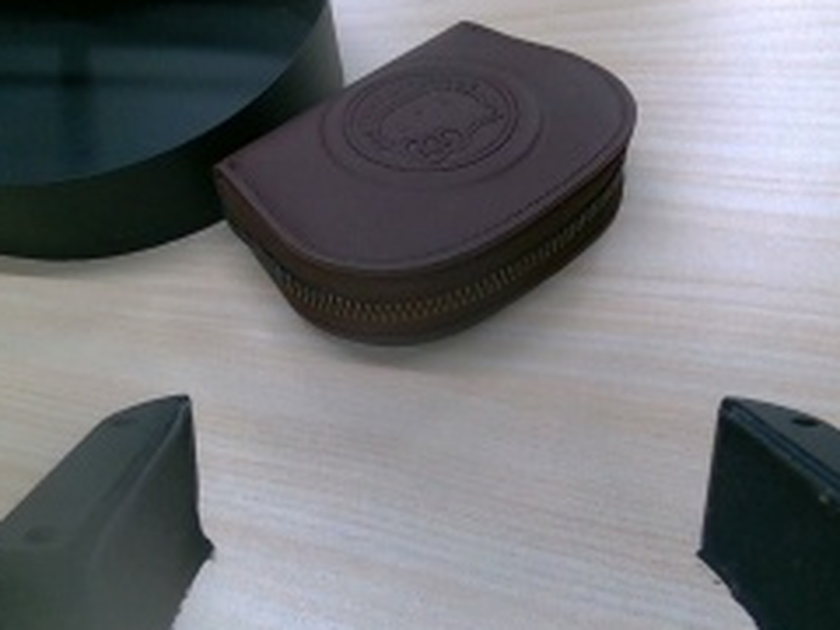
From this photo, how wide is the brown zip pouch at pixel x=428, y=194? 10.8 centimetres
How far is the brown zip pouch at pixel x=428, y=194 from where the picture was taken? 18.8 centimetres
